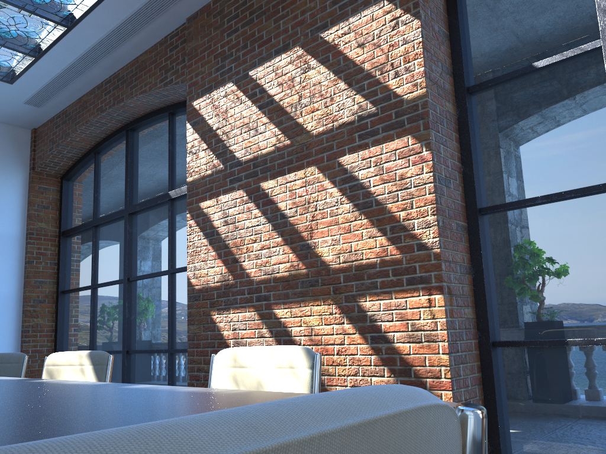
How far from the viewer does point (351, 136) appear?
139 inches

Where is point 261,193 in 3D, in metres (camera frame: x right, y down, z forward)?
(-0.32, -0.42, 4.06)

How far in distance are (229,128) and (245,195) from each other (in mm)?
641

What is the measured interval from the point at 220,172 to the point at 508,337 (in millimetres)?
2598

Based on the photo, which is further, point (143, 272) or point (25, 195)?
point (25, 195)

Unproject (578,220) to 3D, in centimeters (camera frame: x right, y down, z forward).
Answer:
(156, -15, 297)

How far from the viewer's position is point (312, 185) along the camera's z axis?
3711mm

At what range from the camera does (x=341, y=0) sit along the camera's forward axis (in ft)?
12.1

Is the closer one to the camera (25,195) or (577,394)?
(577,394)

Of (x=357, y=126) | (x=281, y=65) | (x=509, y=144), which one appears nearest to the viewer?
(x=509, y=144)

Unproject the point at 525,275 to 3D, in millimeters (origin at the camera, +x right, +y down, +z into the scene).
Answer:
(1328, 167, 3134)

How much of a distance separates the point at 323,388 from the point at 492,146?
6.27ft

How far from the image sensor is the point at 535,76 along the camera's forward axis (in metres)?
3.21

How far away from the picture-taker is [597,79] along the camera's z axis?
9.75ft

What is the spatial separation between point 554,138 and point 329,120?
4.70 feet

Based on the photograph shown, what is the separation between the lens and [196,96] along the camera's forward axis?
478 cm

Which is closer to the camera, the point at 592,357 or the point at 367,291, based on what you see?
the point at 592,357

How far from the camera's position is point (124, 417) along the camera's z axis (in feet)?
3.35

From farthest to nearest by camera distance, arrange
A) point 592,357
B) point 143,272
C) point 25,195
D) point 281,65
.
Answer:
point 25,195, point 143,272, point 281,65, point 592,357

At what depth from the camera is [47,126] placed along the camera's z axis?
7136 mm

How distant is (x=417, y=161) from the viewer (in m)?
3.16

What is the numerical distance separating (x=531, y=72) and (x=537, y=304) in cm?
142

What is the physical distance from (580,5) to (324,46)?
5.34 feet
